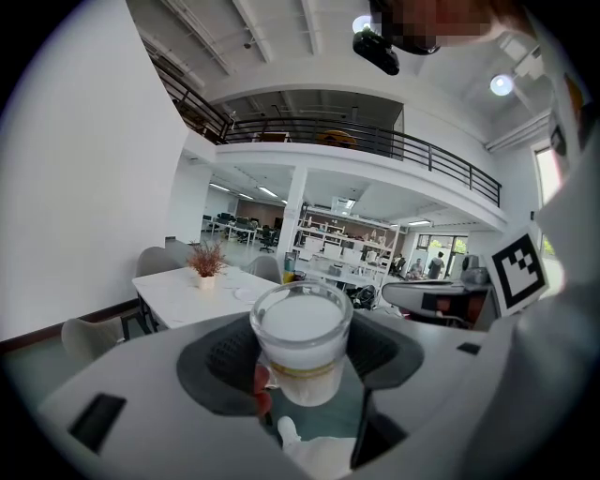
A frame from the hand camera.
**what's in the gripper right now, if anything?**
a clear cup with something white in it

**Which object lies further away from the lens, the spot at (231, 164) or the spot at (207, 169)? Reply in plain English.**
Between the spot at (231, 164) and the spot at (207, 169), the object deeper in the scene is the spot at (207, 169).

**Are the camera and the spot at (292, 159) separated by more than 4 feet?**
Yes

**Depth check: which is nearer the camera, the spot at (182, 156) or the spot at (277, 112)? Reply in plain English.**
Depth-wise, of the spot at (182, 156) and the spot at (277, 112), the nearer is the spot at (182, 156).

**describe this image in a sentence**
A fisheye wrist view of a gripper holding a clear cup in a bright, open office-like space with a white table, chairs, shelving and a railed balcony above.

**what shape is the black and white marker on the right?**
square

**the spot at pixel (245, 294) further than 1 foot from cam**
Yes

